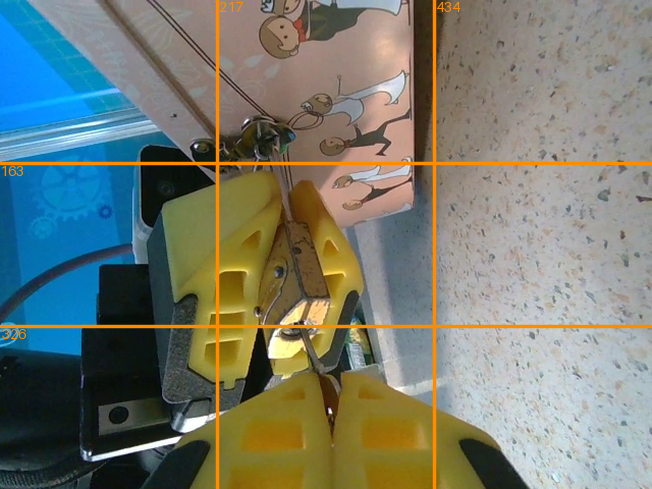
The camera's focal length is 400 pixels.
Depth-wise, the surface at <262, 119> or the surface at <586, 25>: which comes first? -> The surface at <586, 25> is nearer.
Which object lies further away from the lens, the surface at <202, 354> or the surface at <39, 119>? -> My answer is the surface at <39, 119>.
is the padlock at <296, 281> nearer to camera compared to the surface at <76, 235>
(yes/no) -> yes
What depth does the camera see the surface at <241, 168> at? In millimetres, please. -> It's roughly 148 mm from the lens.
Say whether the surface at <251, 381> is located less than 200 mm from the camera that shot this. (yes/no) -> yes
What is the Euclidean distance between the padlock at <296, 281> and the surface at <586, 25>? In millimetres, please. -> approx 99 mm
